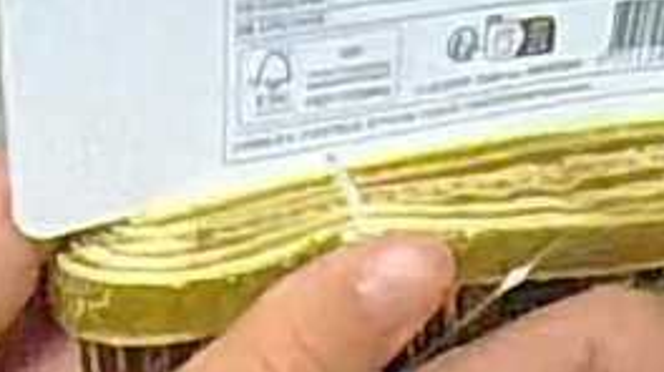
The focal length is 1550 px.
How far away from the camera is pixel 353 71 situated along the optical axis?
0.229 metres

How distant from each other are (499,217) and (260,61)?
0.043 meters

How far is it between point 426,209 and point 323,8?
34 millimetres

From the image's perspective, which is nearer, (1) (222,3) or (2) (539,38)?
(1) (222,3)

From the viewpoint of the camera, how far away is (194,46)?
0.214m

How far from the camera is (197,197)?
0.731ft

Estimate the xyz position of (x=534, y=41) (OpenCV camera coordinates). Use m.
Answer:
(0.032, -0.023, 0.242)

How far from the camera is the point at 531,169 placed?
0.239 m

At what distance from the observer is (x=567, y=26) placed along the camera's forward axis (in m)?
0.243

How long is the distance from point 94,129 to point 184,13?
0.020 meters

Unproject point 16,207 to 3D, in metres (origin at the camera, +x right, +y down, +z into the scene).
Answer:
(-0.042, 0.003, 0.208)

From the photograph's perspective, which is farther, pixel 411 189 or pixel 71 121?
pixel 411 189

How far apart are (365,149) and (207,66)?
1.22 inches

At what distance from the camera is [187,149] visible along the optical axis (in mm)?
220

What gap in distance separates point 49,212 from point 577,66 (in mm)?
89

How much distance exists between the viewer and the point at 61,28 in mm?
204

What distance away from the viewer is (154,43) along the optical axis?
21.2cm

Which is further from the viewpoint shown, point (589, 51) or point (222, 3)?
point (589, 51)

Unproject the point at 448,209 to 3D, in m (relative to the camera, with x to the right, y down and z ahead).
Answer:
(0.017, 0.004, 0.230)

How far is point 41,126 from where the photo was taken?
0.208m

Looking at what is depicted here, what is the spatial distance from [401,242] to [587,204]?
0.033 m
